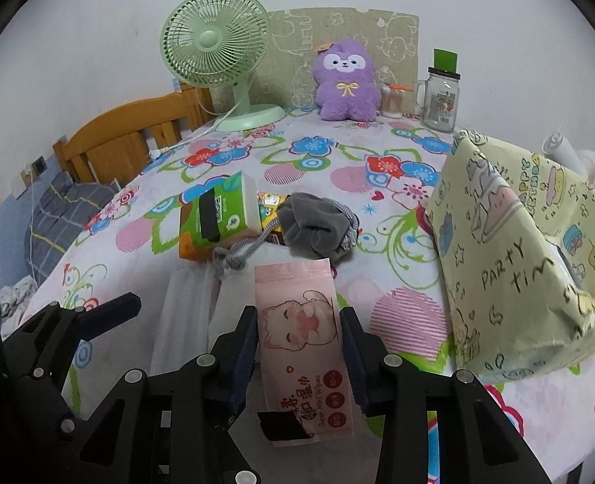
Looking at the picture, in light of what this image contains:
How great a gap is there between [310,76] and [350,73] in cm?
15.4

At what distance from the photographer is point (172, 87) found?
0.566m

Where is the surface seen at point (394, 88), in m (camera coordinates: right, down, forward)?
(0.206, -0.330, 0.422)

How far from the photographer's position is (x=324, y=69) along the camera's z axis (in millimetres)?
436

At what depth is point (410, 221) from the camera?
8.75 inches

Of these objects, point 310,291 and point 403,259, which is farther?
point 403,259

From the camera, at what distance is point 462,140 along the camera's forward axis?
13.2 centimetres

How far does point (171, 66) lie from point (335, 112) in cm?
35.3

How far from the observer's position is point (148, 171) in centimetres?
37.7

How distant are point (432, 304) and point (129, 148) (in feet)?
3.209

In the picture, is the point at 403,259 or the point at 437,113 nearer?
the point at 403,259

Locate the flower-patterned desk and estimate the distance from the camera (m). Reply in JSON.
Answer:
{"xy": [341, 157], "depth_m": 0.329}

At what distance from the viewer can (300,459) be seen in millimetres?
94

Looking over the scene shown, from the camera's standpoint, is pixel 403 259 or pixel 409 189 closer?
pixel 403 259

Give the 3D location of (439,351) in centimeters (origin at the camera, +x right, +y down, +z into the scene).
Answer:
(9.2, 7.0, 12.9)

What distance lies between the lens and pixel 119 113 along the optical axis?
0.598 m

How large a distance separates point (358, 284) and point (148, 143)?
2.861 ft

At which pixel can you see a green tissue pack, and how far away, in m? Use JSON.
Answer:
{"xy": [217, 217], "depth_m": 0.178}

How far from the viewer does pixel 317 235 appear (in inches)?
6.03
